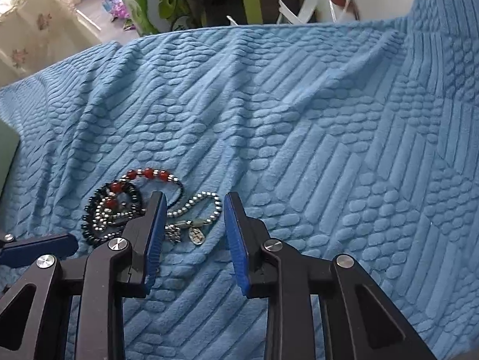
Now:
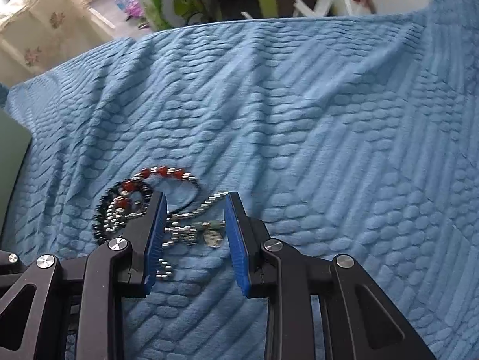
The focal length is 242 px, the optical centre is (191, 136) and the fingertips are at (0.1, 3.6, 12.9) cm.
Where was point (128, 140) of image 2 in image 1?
[114, 143]
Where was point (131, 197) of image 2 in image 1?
[118, 198]
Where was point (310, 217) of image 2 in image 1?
[288, 215]
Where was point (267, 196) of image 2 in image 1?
[246, 195]
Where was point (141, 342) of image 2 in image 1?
[131, 336]
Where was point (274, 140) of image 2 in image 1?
[253, 143]
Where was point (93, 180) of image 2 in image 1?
[82, 182]
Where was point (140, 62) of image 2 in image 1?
[126, 67]
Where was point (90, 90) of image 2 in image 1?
[77, 94]
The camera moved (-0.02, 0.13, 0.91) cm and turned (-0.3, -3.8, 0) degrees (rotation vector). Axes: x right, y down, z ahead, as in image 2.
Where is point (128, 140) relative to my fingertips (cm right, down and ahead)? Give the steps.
Same point in image 1: (114, 143)
Lens distortion: small
With the camera's turn undone = (114, 143) rotated by (0.3, 3.8, 0) degrees = (131, 142)
Shift in x = 131 - 128 = 3 px, too small to triangulate
Estimated depth ≈ 19.5 cm
Right of the camera = (x - centre x) * depth / focal length = (128 - 191) * 19.5 / 242 = -5.1 cm
Down from the camera = (y - centre y) * depth / focal length = (140 - 136) * 19.5 / 242 = 0.3 cm
From the fingertips = (right, down, depth) - fingertips = (-5.1, 0.3, 19.5) - (0.1, 3.6, 12.9) = (-5.2, -3.3, 6.6) cm
Between the fingers? no
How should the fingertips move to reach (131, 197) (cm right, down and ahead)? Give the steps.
Same point in image 1: (118, 198)
Lens distortion: small
With the camera's turn undone = (118, 198) rotated by (0.3, 3.8, 0) degrees = (135, 196)
Shift in x = 135 - 131 = 4 px, too small to triangulate
Estimated depth ≈ 16.3 cm
Right of the camera ≈ -4.2 cm
Down from the camera ≈ 4.2 cm
From the fingertips = (right, down, depth) - fingertips = (-4.2, 4.2, 16.3) - (0.1, 3.6, 12.9) = (-4.3, 0.6, 3.4) cm
Between the fingers? no
